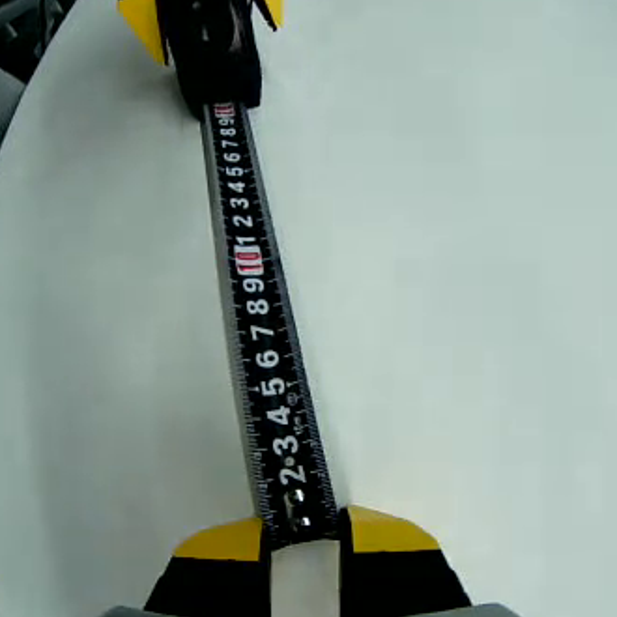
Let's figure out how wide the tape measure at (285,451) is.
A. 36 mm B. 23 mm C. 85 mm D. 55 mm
B. 23 mm
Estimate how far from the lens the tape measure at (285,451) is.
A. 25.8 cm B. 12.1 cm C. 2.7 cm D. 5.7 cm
B. 12.1 cm
